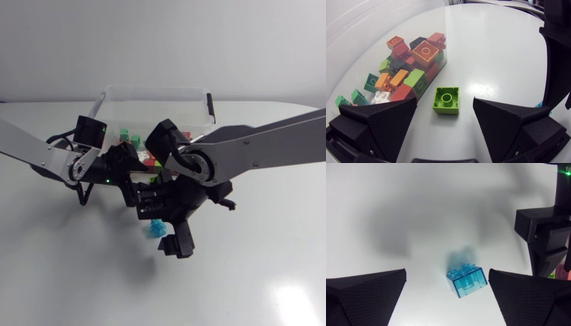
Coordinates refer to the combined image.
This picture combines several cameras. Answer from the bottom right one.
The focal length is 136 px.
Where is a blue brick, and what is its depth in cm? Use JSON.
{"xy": [467, 280], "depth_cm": 12.2}
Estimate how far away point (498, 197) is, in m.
0.176
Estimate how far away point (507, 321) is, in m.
0.069
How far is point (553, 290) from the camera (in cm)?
3.8
